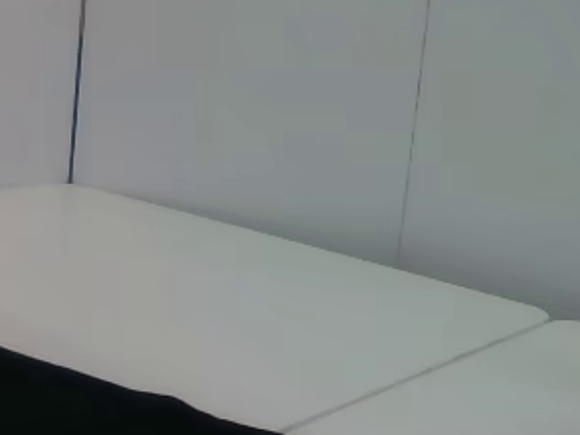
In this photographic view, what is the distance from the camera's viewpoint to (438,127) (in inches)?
40.69

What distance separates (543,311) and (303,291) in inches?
7.75

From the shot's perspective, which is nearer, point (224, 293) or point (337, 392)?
point (337, 392)

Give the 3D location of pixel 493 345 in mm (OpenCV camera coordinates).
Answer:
(147, 92, 864)

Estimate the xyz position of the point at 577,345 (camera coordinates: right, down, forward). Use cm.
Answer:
(21.3, 9.5, 88.6)

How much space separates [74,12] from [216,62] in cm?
16.1

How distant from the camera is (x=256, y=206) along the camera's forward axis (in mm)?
1141

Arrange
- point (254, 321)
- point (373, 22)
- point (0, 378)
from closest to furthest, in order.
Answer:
point (0, 378), point (254, 321), point (373, 22)

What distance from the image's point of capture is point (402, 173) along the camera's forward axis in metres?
1.056

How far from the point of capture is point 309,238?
111.4cm

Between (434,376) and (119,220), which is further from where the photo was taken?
(119,220)

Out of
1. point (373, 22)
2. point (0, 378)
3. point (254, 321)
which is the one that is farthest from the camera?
point (373, 22)

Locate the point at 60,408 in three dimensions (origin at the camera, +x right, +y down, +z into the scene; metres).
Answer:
(-0.121, 0.101, 0.660)

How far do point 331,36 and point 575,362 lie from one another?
39.1 centimetres

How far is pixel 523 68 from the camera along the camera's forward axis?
0.985m

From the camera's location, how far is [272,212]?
3.717 ft

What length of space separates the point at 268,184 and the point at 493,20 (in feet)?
0.888

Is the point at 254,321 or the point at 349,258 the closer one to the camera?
the point at 254,321

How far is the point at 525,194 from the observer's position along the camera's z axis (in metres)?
0.999

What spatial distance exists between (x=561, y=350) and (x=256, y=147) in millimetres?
385

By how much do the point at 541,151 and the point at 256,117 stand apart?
0.282 meters

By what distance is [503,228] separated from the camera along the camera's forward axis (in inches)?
39.85

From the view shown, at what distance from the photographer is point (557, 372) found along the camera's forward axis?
818 millimetres
